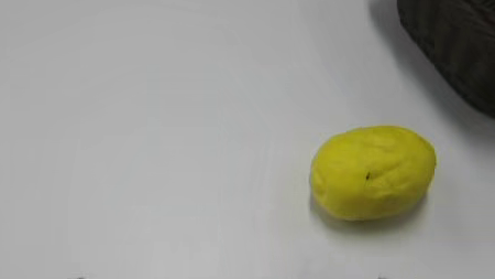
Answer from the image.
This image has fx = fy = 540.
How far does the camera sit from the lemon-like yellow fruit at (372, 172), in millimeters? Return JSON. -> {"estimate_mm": 336}
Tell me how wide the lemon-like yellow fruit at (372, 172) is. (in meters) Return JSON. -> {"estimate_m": 0.079}
